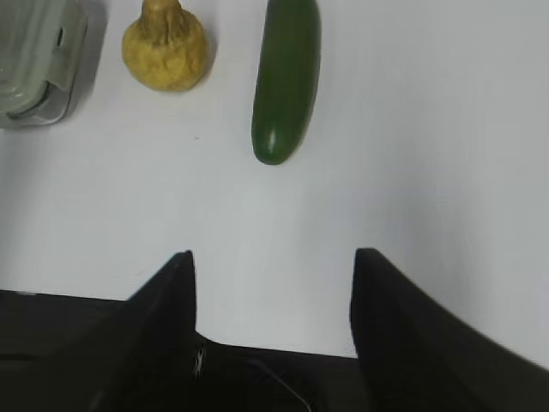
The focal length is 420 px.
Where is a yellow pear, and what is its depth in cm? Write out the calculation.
Pixel: (165, 46)
Edges: (123, 45), (208, 45)
Size in pixels = 208 − 123 = 85 px
Physical size ≈ 6.9 cm
Distance from the camera = focal length × physical size / size in pixels = 420 × 6.9 / 85 = 34.1 cm
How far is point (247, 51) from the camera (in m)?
0.40
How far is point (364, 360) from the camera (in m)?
0.11
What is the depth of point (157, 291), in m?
0.09
